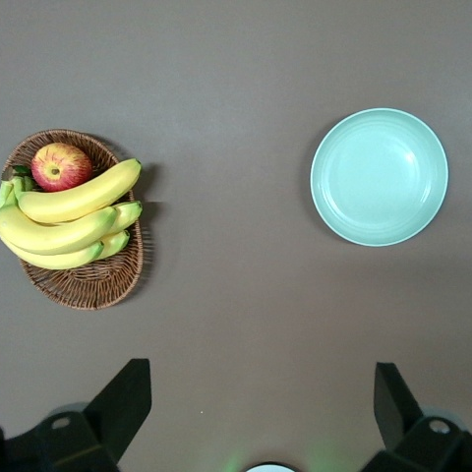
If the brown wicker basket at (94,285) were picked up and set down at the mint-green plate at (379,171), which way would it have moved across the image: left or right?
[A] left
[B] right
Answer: [B] right
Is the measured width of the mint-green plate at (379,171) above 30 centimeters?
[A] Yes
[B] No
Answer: [B] No
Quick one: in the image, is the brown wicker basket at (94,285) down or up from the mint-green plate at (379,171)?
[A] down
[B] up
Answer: [A] down
